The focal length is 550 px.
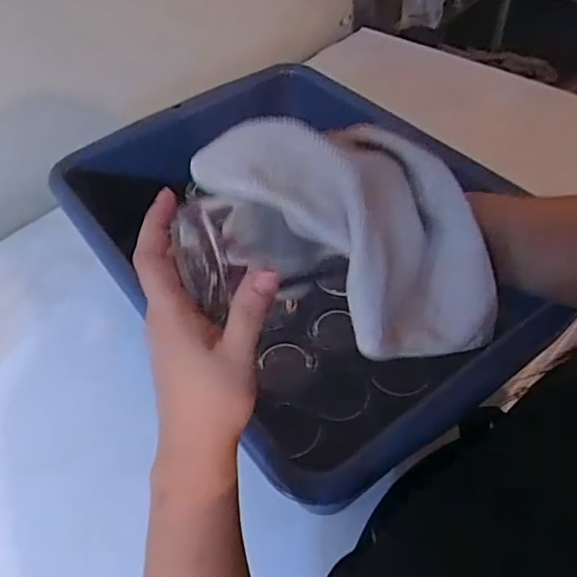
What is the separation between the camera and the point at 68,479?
0.53 metres

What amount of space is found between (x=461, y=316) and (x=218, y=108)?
45.4 centimetres

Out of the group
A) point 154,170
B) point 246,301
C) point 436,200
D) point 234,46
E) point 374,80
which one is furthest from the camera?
point 234,46

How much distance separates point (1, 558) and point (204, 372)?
360 millimetres

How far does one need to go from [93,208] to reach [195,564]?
453mm

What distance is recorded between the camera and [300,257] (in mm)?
352

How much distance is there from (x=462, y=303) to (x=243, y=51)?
110.4 cm

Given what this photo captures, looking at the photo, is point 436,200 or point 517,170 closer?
point 436,200

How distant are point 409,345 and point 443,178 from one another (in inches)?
4.03

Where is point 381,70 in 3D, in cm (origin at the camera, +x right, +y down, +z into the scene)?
(16.0, -37.8, 95.8)

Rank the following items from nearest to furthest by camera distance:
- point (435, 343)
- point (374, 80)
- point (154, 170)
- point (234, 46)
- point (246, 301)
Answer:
point (246, 301), point (435, 343), point (154, 170), point (374, 80), point (234, 46)

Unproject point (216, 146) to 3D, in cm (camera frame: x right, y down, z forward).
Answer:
(-4.0, -7.9, 30.7)

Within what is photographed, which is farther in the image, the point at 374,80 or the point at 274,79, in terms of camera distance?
the point at 374,80

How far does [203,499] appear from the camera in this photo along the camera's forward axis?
27.8cm

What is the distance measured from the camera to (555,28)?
119.3 cm

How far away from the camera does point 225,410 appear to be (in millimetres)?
285

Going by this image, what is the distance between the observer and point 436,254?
1.078ft

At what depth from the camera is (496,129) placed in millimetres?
934

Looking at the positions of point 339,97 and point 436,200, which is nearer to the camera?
point 436,200

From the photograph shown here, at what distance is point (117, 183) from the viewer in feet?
2.12

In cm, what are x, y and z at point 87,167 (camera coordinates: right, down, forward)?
(-23.0, -13.8, 63.0)

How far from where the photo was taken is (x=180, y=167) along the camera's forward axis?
674 mm

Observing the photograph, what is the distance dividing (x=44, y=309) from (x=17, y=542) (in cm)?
26.0
